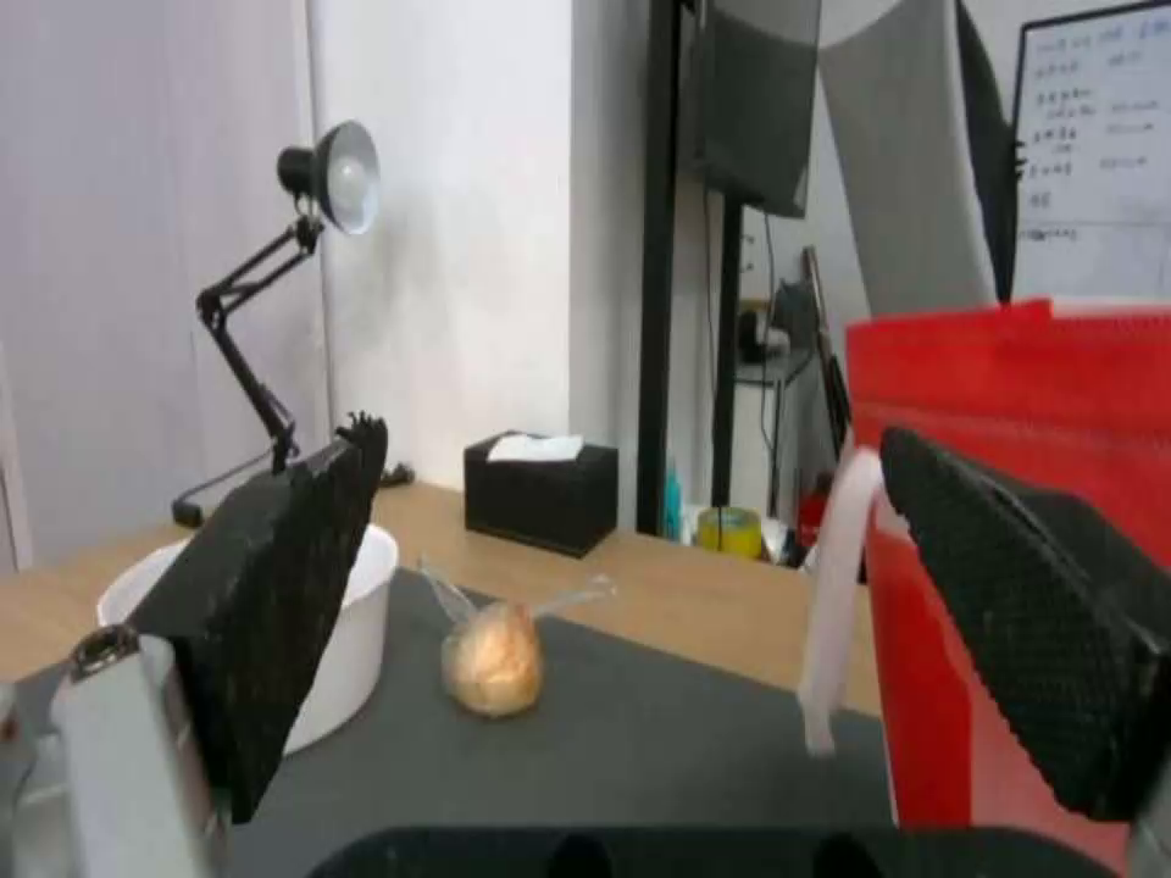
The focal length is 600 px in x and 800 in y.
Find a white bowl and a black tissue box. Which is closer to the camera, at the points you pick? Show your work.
White bowl: pixel (348, 672), depth ≈ 49.2 cm
Black tissue box: pixel (559, 507), depth ≈ 81.6 cm
Comparison: 49.2 < 81.6
Answer: white bowl
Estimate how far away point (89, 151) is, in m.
1.113
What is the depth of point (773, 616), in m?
0.693
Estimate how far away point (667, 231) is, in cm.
92.7
